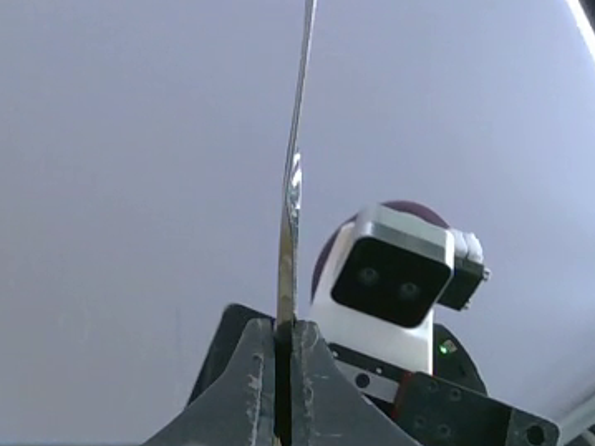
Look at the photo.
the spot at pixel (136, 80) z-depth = 74.0 centimetres
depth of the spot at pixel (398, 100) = 78.0 centimetres
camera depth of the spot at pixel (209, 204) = 77.7 centimetres
